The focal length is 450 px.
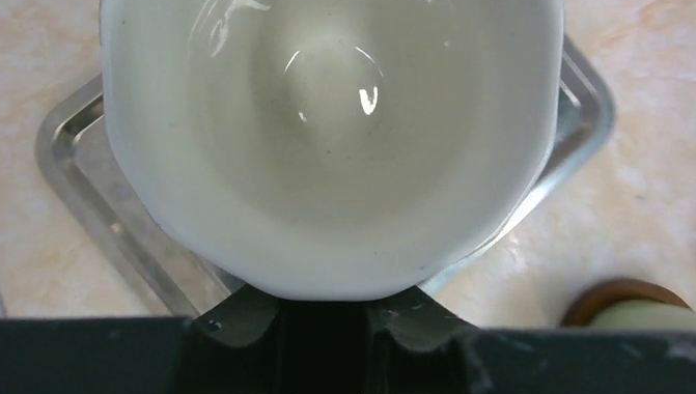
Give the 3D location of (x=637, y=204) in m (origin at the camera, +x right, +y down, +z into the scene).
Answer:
(0.217, 0.006, 0.342)

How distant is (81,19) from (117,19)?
0.889 ft

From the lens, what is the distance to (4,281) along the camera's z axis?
0.961ft

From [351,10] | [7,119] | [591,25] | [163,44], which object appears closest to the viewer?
[163,44]

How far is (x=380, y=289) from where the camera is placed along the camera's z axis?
0.09m

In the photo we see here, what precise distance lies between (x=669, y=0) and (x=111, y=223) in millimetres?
449

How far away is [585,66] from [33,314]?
427mm

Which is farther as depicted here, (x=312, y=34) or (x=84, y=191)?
(x=84, y=191)

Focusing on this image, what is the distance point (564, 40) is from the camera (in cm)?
33.1

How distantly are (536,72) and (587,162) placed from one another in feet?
0.91

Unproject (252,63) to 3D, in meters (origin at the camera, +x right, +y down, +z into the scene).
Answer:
(-0.027, -0.037, 0.122)

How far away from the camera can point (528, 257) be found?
1.090ft

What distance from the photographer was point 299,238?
0.10m

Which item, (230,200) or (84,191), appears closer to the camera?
(230,200)

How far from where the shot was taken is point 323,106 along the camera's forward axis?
13.8 centimetres

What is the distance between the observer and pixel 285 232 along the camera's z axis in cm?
9.9

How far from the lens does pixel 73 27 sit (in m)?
0.30

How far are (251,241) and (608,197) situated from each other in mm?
326

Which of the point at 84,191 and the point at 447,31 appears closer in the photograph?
the point at 447,31

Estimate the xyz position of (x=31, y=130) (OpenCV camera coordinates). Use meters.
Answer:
(-0.218, -0.046, 0.297)

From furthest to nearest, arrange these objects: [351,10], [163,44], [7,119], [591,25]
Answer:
[591,25]
[7,119]
[351,10]
[163,44]

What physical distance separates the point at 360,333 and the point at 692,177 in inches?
14.15

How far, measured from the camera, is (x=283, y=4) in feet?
0.40
